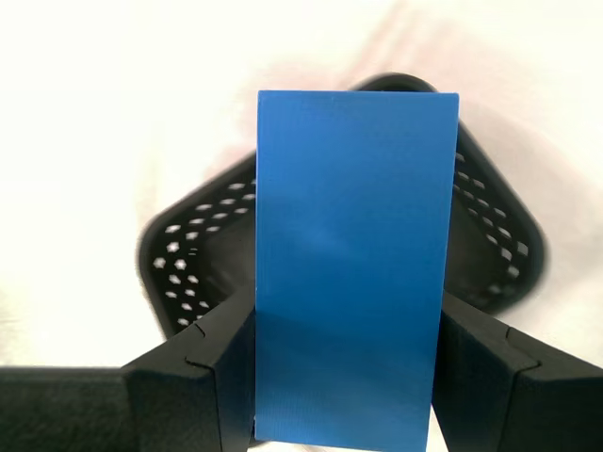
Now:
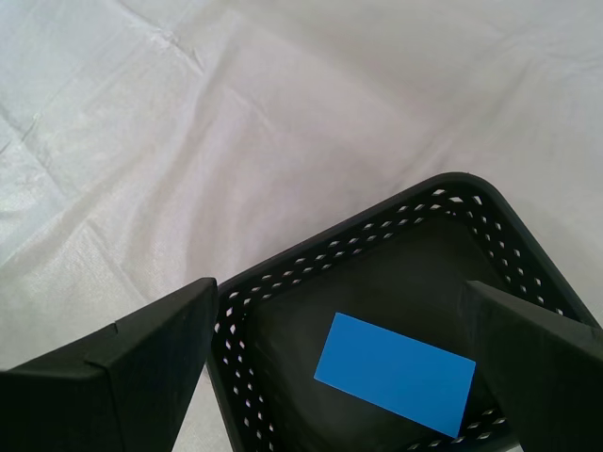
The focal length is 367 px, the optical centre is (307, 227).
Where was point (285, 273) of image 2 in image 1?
[224, 201]
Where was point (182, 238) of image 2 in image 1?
[125, 182]
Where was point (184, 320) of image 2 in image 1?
on the gripper
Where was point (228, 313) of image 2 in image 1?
[170, 248]
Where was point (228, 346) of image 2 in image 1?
[174, 279]
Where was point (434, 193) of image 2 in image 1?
hidden
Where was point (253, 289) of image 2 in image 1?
[194, 221]
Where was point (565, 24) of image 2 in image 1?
out of view
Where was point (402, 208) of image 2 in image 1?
hidden
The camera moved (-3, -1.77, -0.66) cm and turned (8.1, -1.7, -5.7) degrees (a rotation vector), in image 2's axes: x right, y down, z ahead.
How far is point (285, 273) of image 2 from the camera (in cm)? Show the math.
In image 1: (224, 201)
Lens distortion: small
With the camera's turn undone = (224, 201) rotated by (-8.1, 1.7, 5.7) degrees = (236, 245)
Shift in x = 236 - 285 = -49 px
Pixels from centre = 236 - 307 = -71 px
Depth = (focal length × move right - pixels from centre × move ahead) / shift = (367 × (-3) - (-71) × (-0.66)) / (-49) = (-1101 - 46.86) / (-49) = -1147.86 / (-49) = 23.4 cm
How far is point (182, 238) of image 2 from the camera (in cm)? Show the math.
In image 1: (125, 182)
Lens distortion: small
With the camera's turn undone = (125, 182) rotated by (-8.1, 1.7, 5.7) degrees = (143, 217)
Shift in x = 143 - 182 = -39 px
Pixels from centre = 143 - 307 = -164 px
Depth = (focal length × move right - pixels from centre × move ahead) / shift = (367 × (-3) - (-164) × (-0.66)) / (-39) = (-1101 - 108.24) / (-39) = -1209.24 / (-39) = 31.0 cm
